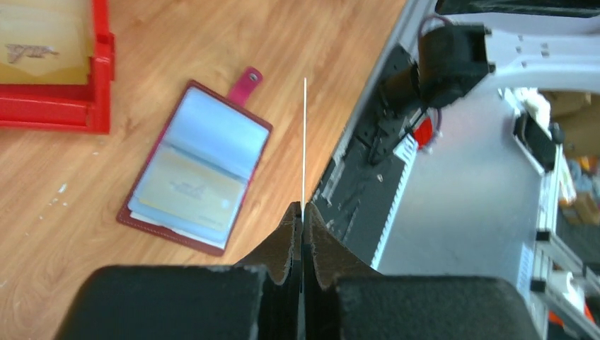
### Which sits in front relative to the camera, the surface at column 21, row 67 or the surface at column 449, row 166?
surface at column 21, row 67

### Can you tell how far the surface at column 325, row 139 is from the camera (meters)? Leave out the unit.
0.405

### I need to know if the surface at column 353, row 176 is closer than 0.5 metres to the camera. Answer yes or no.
Yes.

